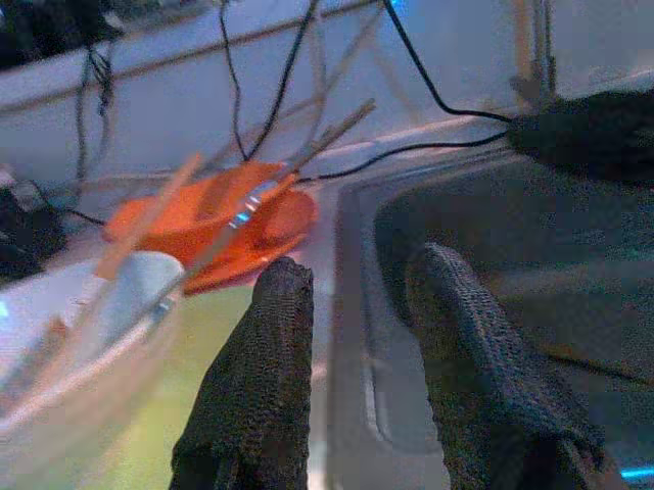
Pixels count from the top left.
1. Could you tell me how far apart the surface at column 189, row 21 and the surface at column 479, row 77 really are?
~35.1 centimeters
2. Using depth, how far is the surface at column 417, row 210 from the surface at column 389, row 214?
~4.3 centimeters
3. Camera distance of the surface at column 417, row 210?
~45.1 centimeters
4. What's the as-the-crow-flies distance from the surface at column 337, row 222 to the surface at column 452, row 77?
~25.1 centimeters
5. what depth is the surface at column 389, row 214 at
~42.5 centimeters
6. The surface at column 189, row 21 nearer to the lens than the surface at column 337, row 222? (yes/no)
no
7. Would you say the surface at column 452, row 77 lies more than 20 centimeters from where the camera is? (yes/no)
yes
